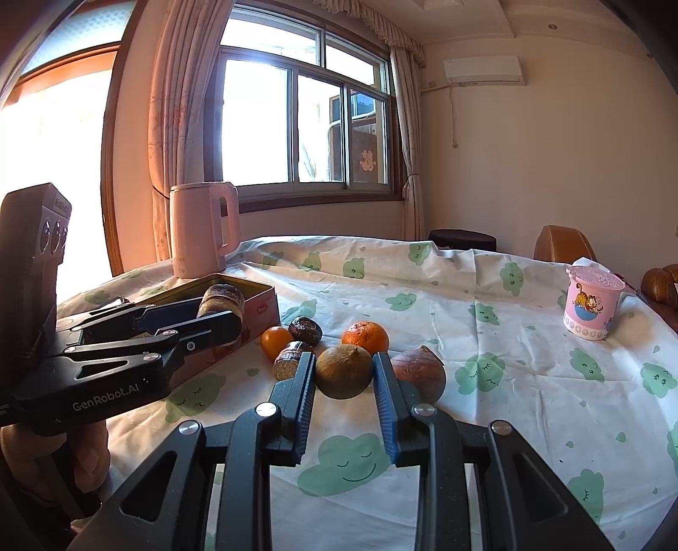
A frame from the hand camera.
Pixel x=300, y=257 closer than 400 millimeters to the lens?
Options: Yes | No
No
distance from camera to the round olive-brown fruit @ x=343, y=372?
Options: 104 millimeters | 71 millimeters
104 millimeters
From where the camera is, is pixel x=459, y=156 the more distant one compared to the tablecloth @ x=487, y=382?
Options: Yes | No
Yes
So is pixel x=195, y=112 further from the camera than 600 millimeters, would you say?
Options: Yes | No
Yes
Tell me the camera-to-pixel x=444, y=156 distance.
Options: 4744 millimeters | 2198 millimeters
2198 millimeters
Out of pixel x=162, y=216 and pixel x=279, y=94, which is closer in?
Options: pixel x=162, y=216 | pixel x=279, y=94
pixel x=162, y=216
